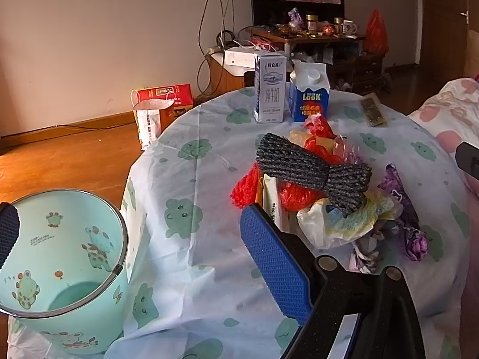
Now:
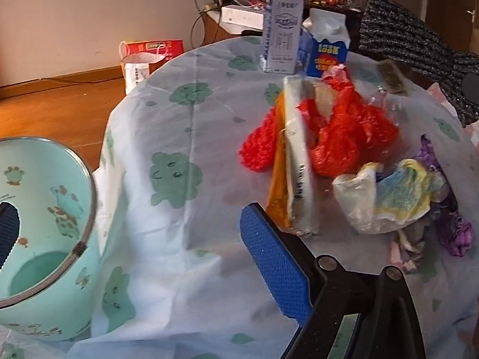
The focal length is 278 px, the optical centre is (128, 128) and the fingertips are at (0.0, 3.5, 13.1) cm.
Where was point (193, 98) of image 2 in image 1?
[196, 153]
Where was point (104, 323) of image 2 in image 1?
[134, 325]
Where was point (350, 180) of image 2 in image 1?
[306, 213]
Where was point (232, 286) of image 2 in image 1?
[223, 288]
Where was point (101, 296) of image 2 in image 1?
[131, 307]
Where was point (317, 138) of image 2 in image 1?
[287, 182]
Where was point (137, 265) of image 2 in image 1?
[158, 280]
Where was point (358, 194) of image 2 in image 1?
[313, 222]
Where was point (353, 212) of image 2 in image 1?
[311, 234]
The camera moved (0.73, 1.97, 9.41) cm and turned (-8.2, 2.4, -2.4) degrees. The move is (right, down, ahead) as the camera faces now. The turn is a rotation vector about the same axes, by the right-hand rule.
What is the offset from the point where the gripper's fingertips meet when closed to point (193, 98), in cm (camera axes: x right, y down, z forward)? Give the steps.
Match in image 1: (196, 153)
Lens distortion: too large to triangulate
Depth by eye ≈ 33.9 cm
Right of the camera ≈ 8.1 cm
Down from the camera ≈ -3.8 cm
From the fingertips = (right, down, depth) − fingertips = (8.1, -3.8, 33.9) − (0.0, 3.5, 13.1) = (8.1, -7.3, 20.8) cm
Between the fingers? no
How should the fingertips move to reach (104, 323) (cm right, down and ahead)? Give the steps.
Match in image 1: (134, 325)
Lens distortion: too large to triangulate
Depth by eye ≈ 20.3 cm
Right of the camera ≈ -2.2 cm
Down from the camera ≈ 17.4 cm
From the fingertips = (right, down, depth) − fingertips = (-2.2, 17.4, 20.3) − (0.0, 3.5, 13.1) = (-2.2, 13.9, 7.2) cm
Between the fingers? no
